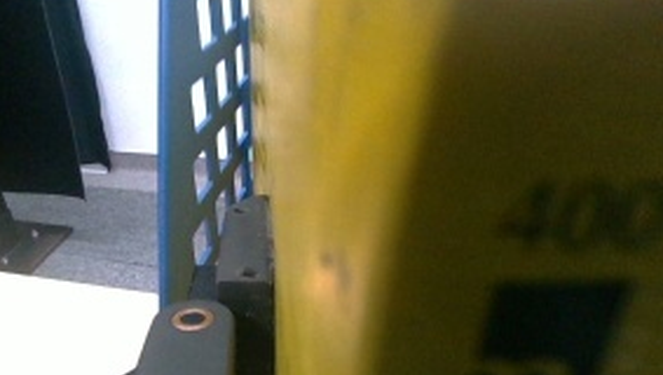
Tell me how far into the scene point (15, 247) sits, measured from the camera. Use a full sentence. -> Along the camera's viewing axis, point (15, 247) is 146.6 cm out.
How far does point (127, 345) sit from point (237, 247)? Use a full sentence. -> distance from point (237, 247) to point (127, 345) is roughly 27.5 cm
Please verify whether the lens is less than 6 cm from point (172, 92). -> No.
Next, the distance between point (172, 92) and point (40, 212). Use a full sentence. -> Point (172, 92) and point (40, 212) are 187.1 cm apart.
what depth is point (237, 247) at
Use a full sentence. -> Looking through the camera, point (237, 247) is about 10.0 cm away.
